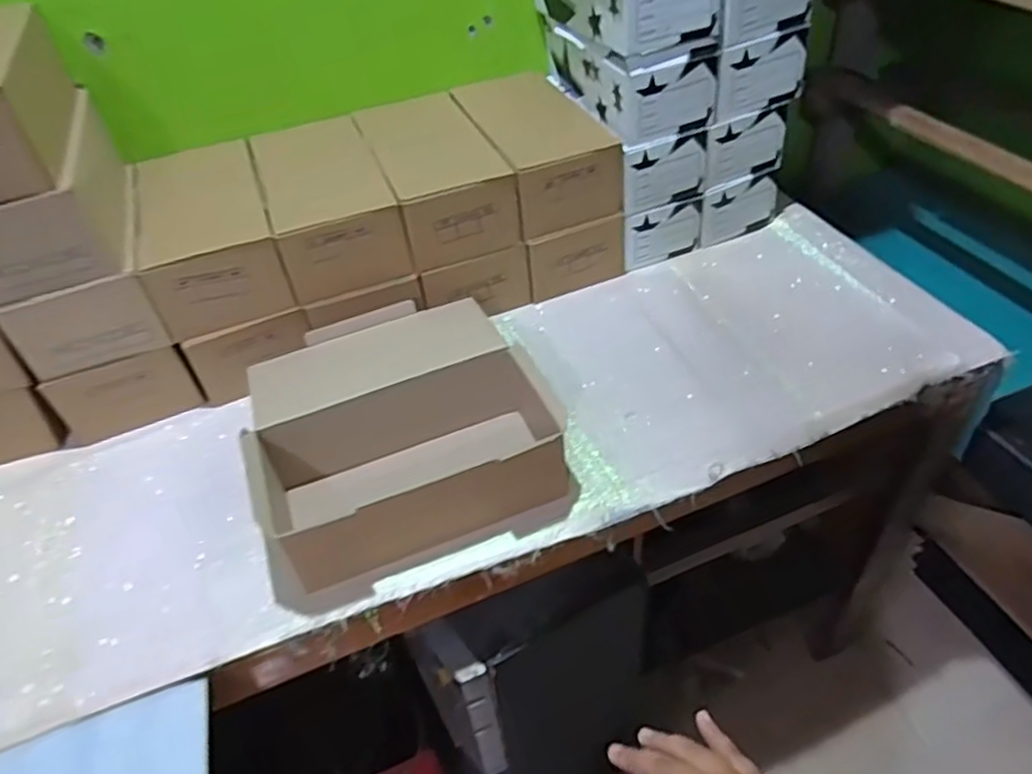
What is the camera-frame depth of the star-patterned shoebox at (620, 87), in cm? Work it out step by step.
Opposite edges: (551, 77), (715, 102)
Physical size parallel to the image plane: about 21.8 cm
Size in pixels = sqrt((715 - 551)^2 + (102 - 77)^2) = 166 px
Focal length: about 710 px
Depth = focal length * physical size / size in pixels = 710 * 21.8 / 166 = 93.2 cm
